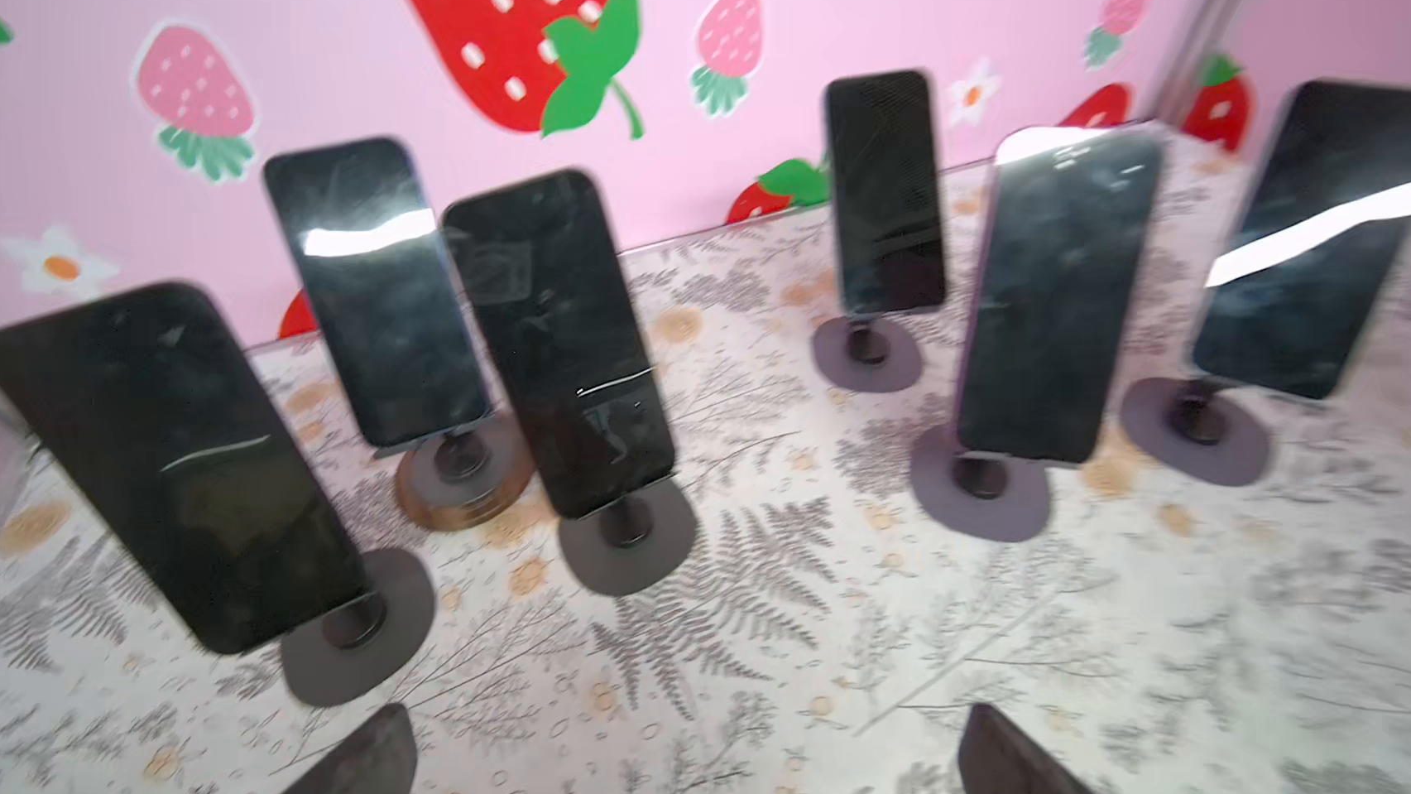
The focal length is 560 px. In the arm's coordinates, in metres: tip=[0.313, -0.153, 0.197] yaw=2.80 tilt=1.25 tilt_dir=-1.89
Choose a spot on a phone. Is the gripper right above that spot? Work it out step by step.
Phone: pixel (126, 376)
Where the gripper would land: below the picture
Error right in the picture ≈ -0.214 m
Error up in the picture ≈ 0.132 m
Picture right, in the arm's axes = (cos(yaw), sin(yaw)) = (cos(2.80), sin(2.80)) = (-0.942, 0.335)
Picture up, in the arm's axes = (-sin(yaw), cos(yaw)) = (-0.335, -0.942)
Move = error right × picture right + error up × picture up = -0.214 × (-0.942, 0.335) + 0.132 × (-0.335, -0.942) = (0.157, -0.196) m
Target = tip + move = (0.313, -0.153) + (0.157, -0.196) = (0.470, -0.349) m
Length of the move = √(0.157² + (-0.196)²) = 0.251 m
Lined up (within 0.02 m)? 0.251 ≥ 0.02, so no
